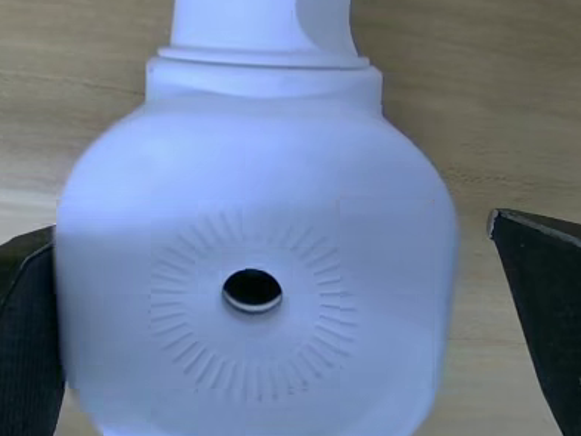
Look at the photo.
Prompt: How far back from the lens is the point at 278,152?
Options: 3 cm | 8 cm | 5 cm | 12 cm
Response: 8 cm

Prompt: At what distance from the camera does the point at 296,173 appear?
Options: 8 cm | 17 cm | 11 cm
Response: 8 cm

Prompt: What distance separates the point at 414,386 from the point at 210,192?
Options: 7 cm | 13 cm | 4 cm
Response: 4 cm

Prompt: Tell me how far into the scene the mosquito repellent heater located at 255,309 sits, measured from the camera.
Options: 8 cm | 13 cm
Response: 8 cm

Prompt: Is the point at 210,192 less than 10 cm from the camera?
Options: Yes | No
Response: Yes

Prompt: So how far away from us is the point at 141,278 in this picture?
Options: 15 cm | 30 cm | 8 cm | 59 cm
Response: 8 cm

